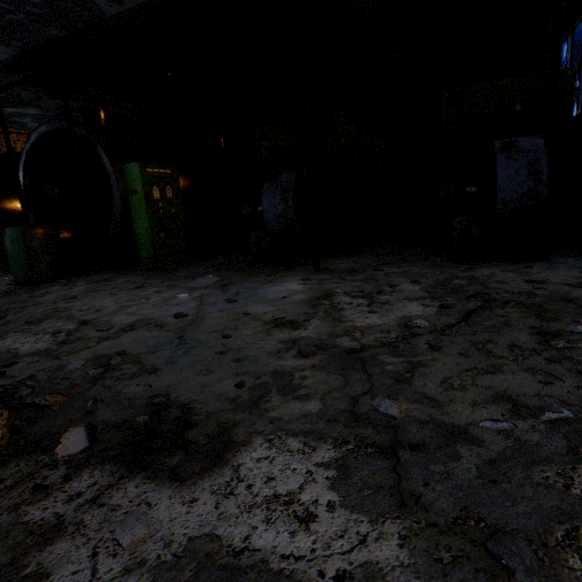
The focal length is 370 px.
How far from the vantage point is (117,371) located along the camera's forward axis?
10.2 feet

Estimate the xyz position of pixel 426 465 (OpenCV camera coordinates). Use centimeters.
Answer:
(64, 83, 176)

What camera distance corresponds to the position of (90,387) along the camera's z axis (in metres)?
2.84

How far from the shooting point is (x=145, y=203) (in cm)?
823

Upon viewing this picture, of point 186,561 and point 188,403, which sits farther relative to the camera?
point 188,403

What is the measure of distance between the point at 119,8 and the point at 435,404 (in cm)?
1280

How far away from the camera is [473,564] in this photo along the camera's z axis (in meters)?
1.29

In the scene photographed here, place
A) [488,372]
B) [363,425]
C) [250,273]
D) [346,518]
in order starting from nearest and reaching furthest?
[346,518] → [363,425] → [488,372] → [250,273]

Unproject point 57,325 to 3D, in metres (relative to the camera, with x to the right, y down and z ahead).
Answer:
(-3.02, 0.45, 4.68)

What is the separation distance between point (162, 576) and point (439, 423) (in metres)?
1.52

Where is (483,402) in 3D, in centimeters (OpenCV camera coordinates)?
(115, 67, 223)

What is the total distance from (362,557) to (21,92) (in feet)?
67.9

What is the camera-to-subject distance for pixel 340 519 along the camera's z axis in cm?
151

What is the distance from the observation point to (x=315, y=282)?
5.77m

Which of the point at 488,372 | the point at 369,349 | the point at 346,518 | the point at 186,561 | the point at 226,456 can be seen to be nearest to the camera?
the point at 186,561

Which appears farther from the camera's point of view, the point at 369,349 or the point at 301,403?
the point at 369,349

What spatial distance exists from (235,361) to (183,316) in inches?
65.6

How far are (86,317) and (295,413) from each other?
3.90m

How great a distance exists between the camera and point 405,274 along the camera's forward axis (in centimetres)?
576

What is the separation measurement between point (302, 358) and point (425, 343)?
104 cm

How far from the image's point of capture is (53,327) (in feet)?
15.1

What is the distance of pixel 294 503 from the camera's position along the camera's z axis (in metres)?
1.60

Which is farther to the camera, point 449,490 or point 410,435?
point 410,435
